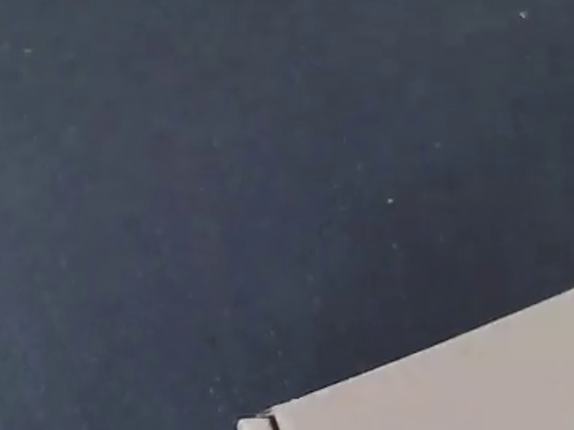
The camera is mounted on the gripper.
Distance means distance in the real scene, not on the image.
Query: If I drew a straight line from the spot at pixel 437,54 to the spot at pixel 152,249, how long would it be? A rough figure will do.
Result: Roughly 13 cm.
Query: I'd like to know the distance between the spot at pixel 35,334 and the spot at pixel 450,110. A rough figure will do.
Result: Roughly 17 cm.
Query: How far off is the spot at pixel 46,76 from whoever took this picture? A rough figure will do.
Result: Roughly 32 cm.
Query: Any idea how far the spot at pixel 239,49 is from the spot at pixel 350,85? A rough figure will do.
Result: Roughly 4 cm.
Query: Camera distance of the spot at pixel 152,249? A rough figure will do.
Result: Roughly 30 cm.
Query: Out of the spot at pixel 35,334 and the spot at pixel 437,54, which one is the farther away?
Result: The spot at pixel 437,54.
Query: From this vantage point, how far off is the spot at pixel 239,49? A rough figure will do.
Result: Roughly 33 cm.
